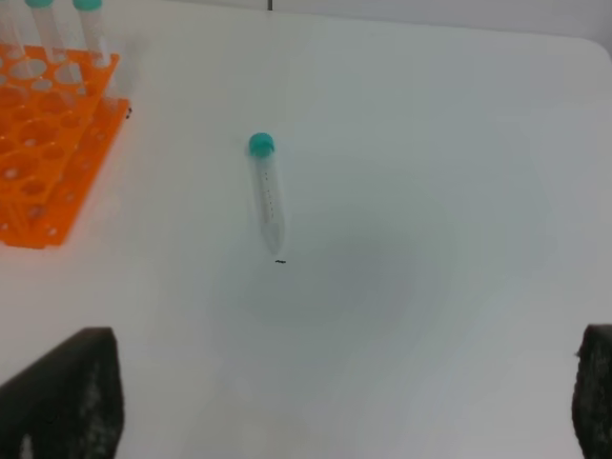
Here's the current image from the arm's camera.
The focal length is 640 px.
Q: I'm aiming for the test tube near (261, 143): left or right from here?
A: left
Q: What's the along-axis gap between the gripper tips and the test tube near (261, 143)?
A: about 426 millimeters
